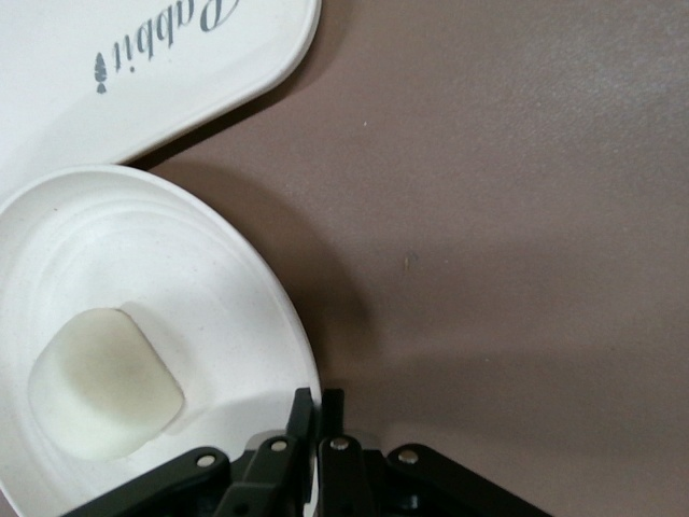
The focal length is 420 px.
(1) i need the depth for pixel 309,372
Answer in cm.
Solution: 14.8 cm
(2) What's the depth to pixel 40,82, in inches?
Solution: 7.4 in
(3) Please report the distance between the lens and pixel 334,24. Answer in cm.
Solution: 14.8 cm
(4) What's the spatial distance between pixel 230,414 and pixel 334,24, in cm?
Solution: 15.9 cm
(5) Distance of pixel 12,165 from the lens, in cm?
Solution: 20.1 cm
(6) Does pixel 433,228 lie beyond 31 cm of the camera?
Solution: No
